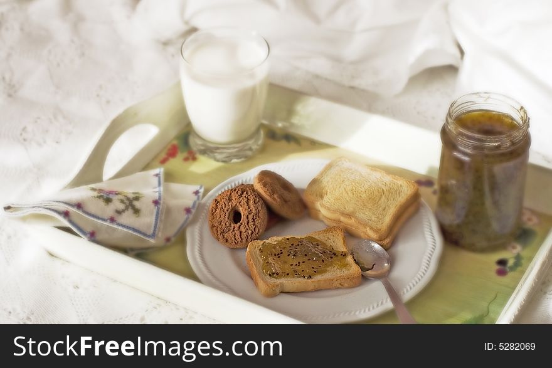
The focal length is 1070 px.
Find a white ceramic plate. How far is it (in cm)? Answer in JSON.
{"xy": [320, 303], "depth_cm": 84.0}
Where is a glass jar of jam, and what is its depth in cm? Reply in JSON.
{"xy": [482, 170], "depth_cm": 84.8}
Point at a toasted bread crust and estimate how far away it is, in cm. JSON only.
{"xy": [355, 220], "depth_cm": 90.3}
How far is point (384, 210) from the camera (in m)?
0.912
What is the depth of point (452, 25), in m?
1.148
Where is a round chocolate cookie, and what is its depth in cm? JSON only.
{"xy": [238, 216], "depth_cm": 90.8}
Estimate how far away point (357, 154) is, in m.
1.017
